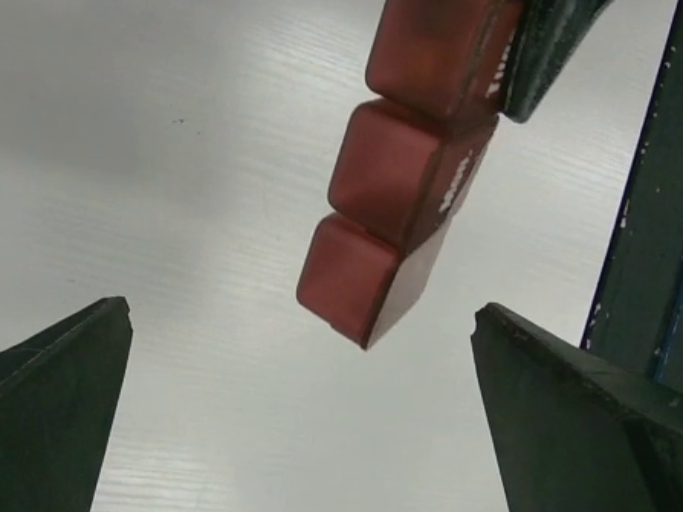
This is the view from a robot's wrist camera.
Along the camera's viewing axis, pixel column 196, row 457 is 29cm out.
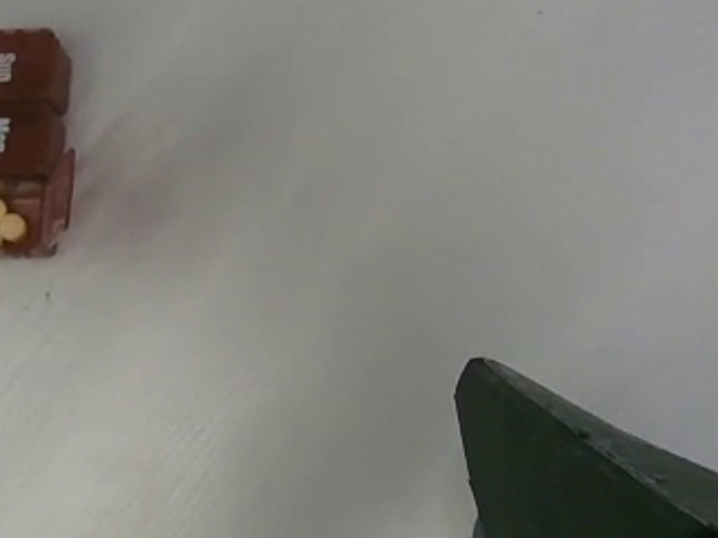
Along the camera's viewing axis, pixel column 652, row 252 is 32cm out.
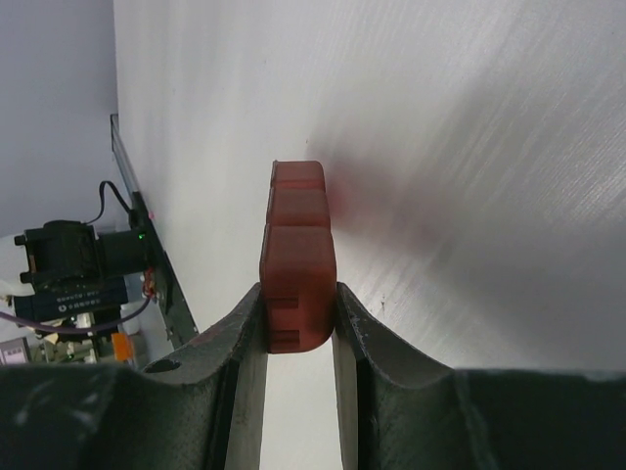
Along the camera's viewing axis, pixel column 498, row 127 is 11cm out.
